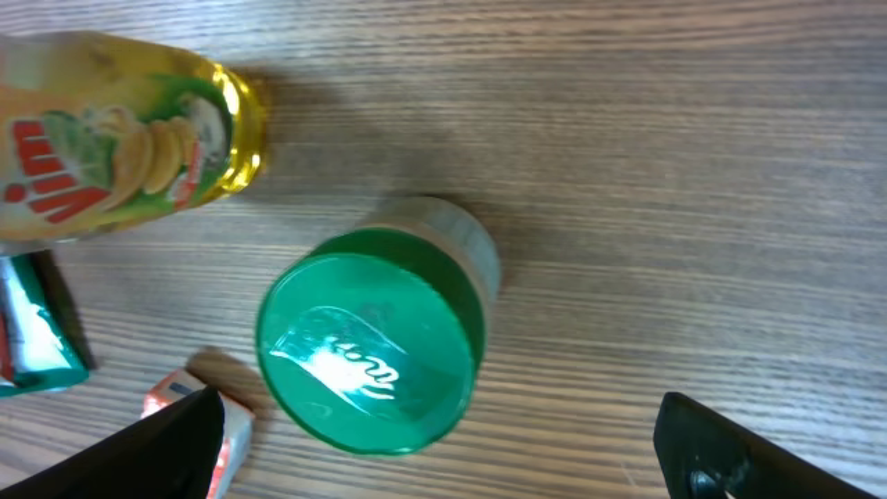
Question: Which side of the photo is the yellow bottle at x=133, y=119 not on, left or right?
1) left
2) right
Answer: 2

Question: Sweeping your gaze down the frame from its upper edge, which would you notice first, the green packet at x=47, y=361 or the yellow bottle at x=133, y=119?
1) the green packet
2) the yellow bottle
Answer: 2

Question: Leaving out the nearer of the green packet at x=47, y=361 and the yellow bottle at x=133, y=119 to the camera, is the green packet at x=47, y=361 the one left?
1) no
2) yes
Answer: 2

